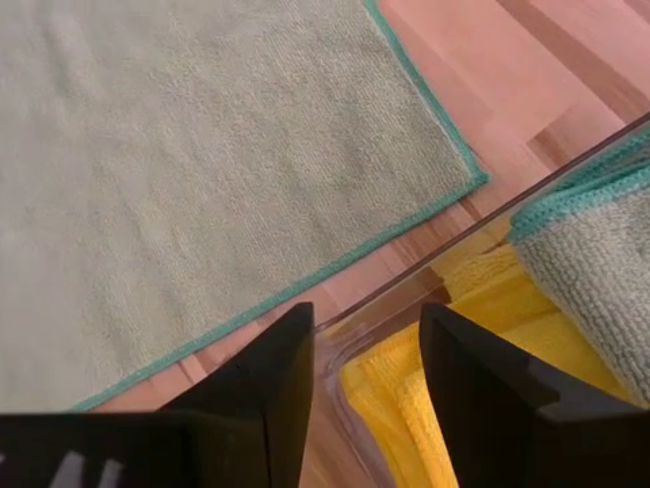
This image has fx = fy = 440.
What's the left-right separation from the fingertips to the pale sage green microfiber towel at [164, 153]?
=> Roughly 11.8cm left.
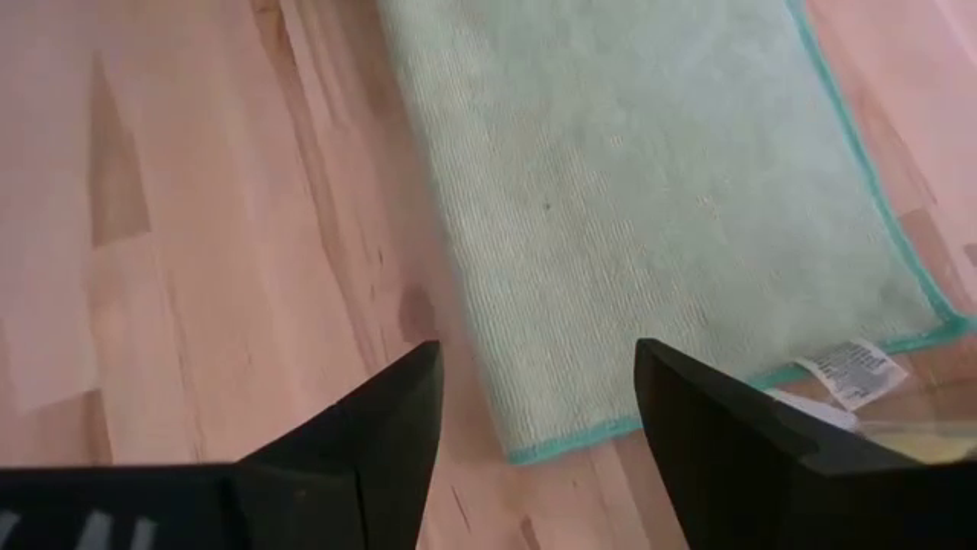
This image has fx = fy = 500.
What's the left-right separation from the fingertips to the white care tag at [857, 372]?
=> Roughly 14.6cm right.
